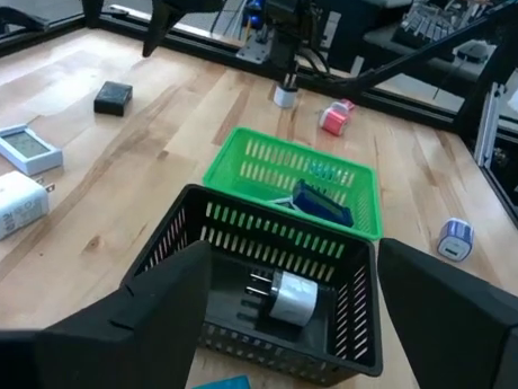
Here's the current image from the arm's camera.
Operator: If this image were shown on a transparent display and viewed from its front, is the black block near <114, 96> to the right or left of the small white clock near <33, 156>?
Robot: right
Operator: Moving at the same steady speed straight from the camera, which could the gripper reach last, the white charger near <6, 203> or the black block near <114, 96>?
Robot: the black block
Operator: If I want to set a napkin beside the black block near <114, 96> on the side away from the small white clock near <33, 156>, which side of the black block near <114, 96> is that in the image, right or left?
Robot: right
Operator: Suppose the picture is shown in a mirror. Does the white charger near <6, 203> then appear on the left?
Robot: no
